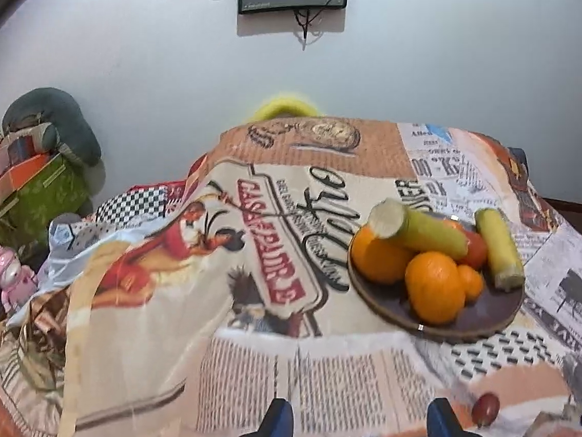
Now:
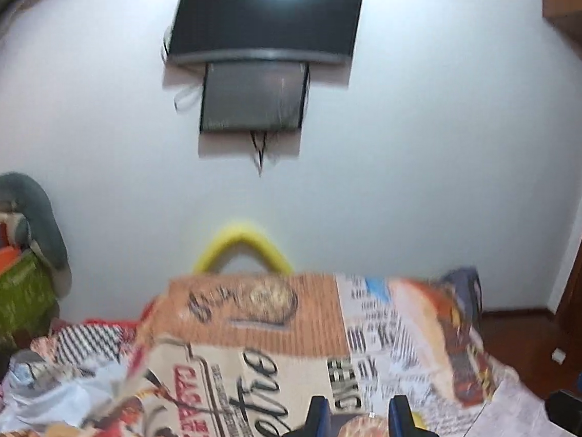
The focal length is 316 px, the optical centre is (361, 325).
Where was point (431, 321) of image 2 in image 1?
[493, 159]
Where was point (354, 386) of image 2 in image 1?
[425, 198]
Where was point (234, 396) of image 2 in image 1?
[302, 203]
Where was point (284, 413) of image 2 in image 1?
[356, 216]
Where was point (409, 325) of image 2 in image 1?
[473, 160]
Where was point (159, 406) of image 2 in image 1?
[222, 210]
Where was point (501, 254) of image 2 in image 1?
[548, 143]
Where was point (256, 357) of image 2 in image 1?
[323, 173]
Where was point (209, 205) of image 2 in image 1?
[251, 79]
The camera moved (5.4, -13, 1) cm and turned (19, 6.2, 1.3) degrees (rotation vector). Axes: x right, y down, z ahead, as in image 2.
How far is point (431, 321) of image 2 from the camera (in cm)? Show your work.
Match in image 1: (493, 159)
Lens distortion: too large to triangulate
Depth by eye ≈ 61.3 cm
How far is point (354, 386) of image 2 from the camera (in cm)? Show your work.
Match in image 1: (425, 198)
Lens distortion: too large to triangulate
Depth by eye ≈ 48.8 cm
